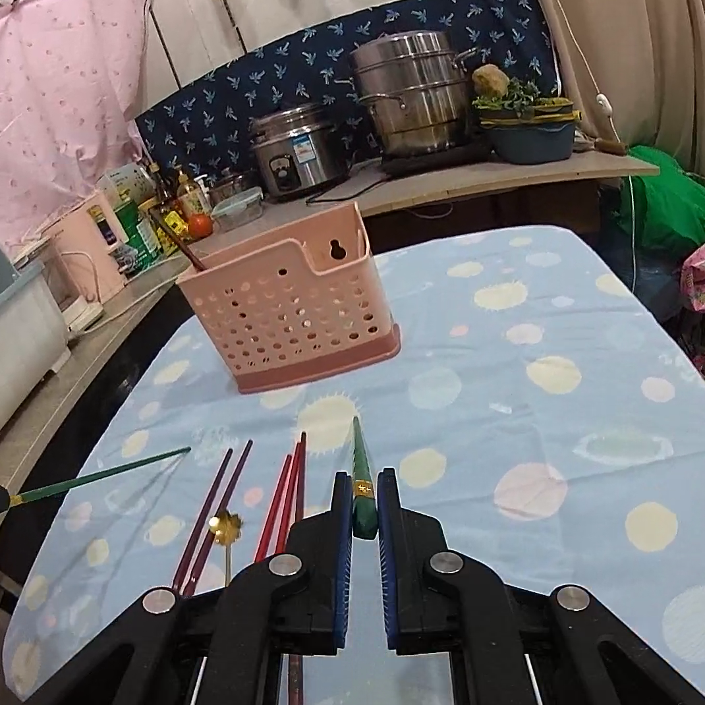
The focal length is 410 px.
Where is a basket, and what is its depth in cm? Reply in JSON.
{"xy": [292, 305], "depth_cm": 36.4}
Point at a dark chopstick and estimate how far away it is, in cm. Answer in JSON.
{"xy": [204, 510], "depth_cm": 31.4}
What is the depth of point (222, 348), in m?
0.405
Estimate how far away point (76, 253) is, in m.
0.669
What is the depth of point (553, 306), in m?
0.383
